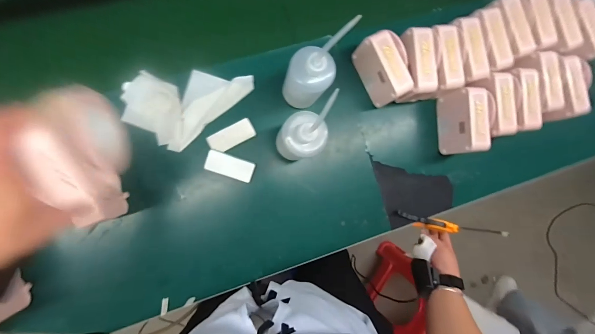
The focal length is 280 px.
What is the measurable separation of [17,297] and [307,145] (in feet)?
1.85

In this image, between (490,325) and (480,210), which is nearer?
(490,325)

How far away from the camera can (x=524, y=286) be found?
1348 mm

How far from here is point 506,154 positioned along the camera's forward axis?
3.087 ft

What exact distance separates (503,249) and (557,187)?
42.0 cm

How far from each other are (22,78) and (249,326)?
2.253ft

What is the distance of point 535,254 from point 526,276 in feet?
0.39

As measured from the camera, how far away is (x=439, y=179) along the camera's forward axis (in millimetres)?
634

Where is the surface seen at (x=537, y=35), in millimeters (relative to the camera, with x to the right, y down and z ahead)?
(479, -263, 566)

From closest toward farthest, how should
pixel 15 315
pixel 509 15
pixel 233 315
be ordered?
pixel 233 315
pixel 15 315
pixel 509 15

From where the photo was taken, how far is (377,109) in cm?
61.8

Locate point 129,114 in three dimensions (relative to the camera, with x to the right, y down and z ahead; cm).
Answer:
(-32.1, -10.1, 54.2)

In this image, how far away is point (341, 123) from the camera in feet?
1.97

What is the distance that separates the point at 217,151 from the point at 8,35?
1.551ft

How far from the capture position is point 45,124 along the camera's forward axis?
281 mm

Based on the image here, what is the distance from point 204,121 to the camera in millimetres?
567

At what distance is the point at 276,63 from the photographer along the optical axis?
57.8 cm

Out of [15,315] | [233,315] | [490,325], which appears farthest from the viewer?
[490,325]

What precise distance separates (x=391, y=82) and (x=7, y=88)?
76.1 cm

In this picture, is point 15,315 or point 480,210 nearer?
point 15,315

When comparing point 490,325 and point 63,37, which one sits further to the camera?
point 490,325

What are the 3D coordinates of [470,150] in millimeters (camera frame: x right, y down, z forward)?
(333, -32, 547)

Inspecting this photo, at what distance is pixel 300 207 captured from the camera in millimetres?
589
